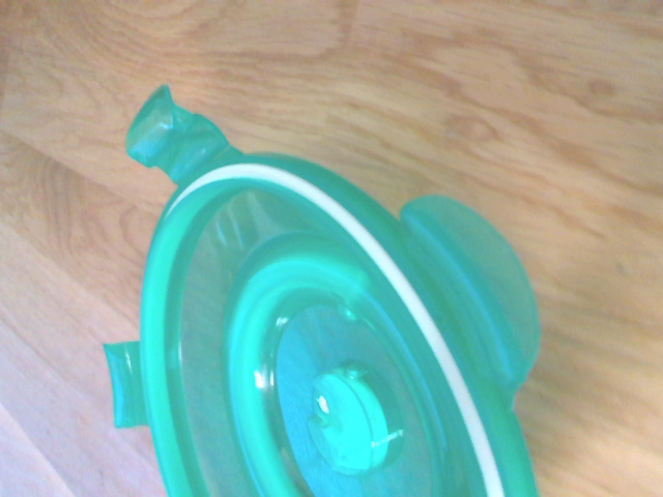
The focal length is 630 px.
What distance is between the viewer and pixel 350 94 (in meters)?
0.195

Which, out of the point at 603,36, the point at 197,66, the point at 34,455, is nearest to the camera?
the point at 603,36

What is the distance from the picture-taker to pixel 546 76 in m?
0.156

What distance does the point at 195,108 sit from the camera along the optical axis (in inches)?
9.57

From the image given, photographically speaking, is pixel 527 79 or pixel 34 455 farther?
pixel 34 455

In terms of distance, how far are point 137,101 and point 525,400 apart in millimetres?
196

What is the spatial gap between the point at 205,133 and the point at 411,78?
0.090 meters

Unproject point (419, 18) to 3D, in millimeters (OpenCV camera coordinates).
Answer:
(24, -63, 178)

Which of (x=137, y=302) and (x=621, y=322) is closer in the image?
(x=621, y=322)

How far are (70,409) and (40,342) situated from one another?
0.138ft

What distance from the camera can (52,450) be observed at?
0.325 metres

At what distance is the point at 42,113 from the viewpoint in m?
0.320

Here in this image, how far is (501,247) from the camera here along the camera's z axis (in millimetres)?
165

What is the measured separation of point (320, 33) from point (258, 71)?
0.030 m

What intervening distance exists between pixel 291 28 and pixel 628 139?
11.3cm

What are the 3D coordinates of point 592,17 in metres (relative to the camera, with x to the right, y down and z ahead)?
(0.060, -0.053, 0.148)

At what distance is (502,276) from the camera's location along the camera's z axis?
164mm

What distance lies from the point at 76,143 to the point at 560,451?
24.9cm

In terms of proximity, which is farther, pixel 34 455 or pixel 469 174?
pixel 34 455

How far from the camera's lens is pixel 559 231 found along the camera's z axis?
0.156 m

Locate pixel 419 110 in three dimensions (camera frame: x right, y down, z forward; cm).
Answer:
(2.5, -3.8, 17.9)

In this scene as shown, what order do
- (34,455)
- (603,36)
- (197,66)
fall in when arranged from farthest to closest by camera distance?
(34,455) > (197,66) > (603,36)

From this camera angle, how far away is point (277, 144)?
21.6 centimetres
